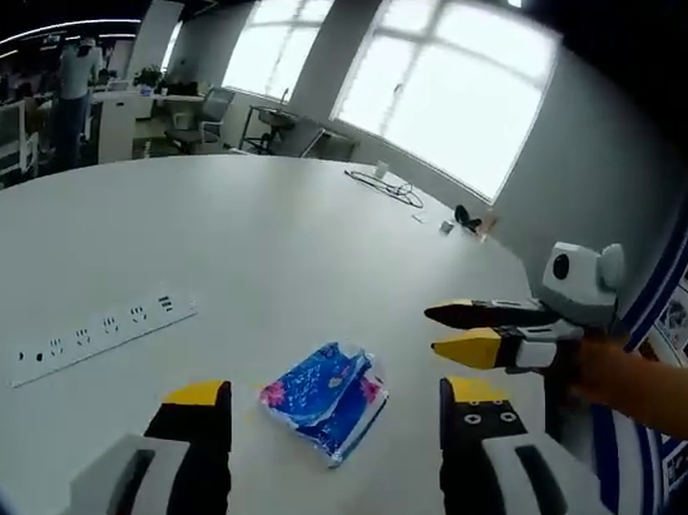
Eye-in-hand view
Quick one: depth of pixel (162,353)? The camera is 225 mm from pixel (162,353).
Is pixel (261,429) more in the foreground than pixel (285,228)? Yes or no? Yes.
Find the distance between pixel (291,379) and the camera. The camera is 267 mm from pixel (291,379).
Find the real distance, not the image one, between pixel (285,228) and pixel (281,99). Close to 2842 mm.
